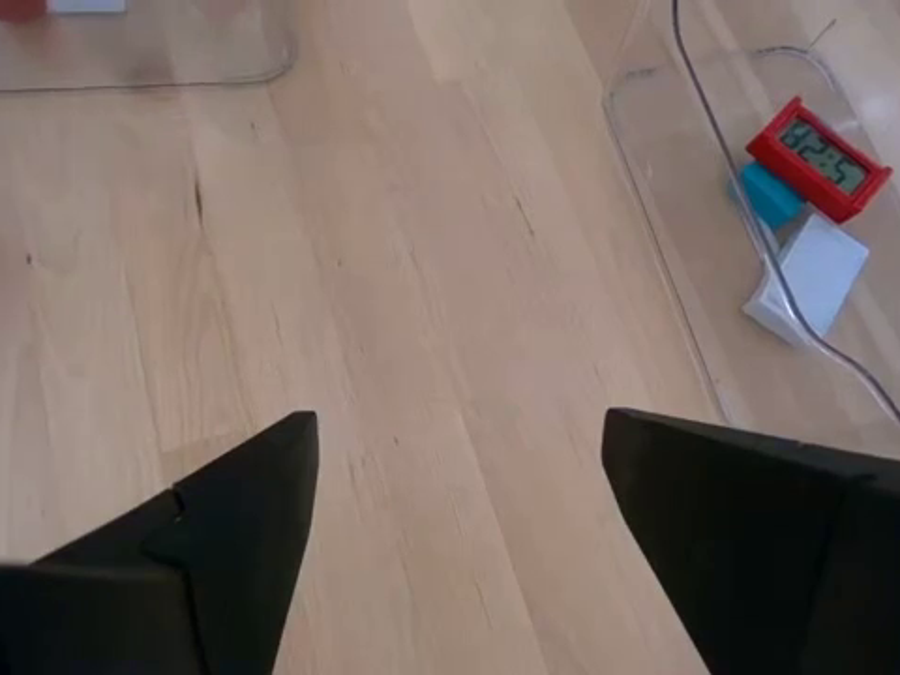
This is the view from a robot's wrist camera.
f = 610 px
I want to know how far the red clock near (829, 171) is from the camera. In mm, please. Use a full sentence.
The red clock near (829, 171) sits 309 millimetres from the camera.
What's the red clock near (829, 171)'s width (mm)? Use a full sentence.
Measured across, the red clock near (829, 171) comes to 35 millimetres.
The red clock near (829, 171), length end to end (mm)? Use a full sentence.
The actual length of the red clock near (829, 171) is close to 62 millimetres.
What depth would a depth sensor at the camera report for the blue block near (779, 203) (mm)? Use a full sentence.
From where the picture was taken, the blue block near (779, 203) is about 322 millimetres away.
